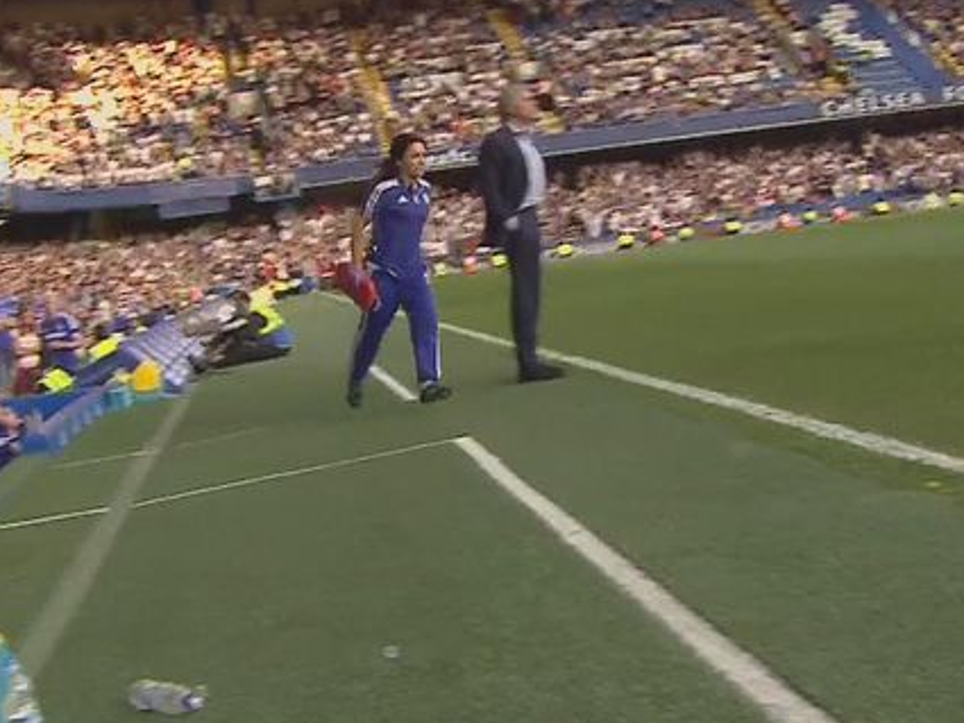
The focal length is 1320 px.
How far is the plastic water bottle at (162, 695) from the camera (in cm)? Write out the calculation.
Edges: (127, 692), (206, 703)
Real size ≈ 20.2 cm
Apparent size = √((206 − 127)² + (703 − 692)²) = 80 px
Depth = focal length × real size / apparent size = 1320 × 20.2 / 80 = 333.3 cm
